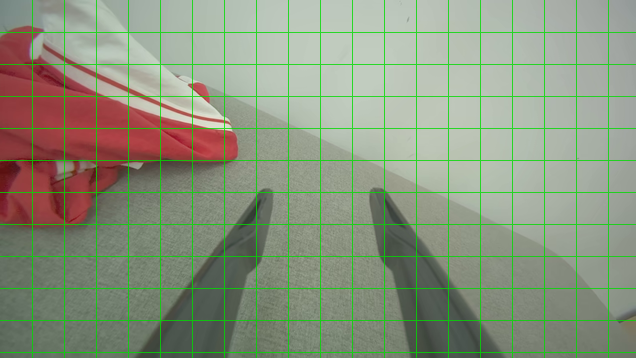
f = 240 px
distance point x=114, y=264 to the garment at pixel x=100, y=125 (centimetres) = 9.5
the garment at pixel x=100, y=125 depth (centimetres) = 15.7
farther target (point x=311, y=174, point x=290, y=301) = point x=311, y=174
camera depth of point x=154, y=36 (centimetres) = 50.4
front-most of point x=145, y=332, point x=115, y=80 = point x=145, y=332
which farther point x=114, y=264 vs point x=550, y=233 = point x=550, y=233
